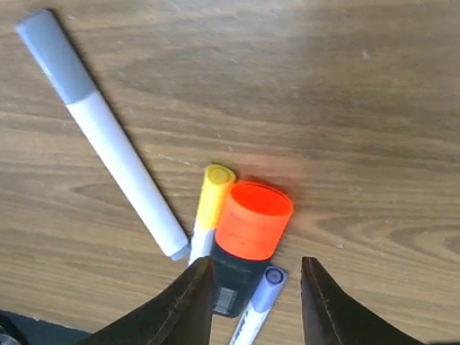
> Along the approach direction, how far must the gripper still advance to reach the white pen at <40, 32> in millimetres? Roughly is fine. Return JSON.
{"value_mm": 59}
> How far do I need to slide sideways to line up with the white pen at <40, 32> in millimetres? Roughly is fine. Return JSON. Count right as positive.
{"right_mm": -72}
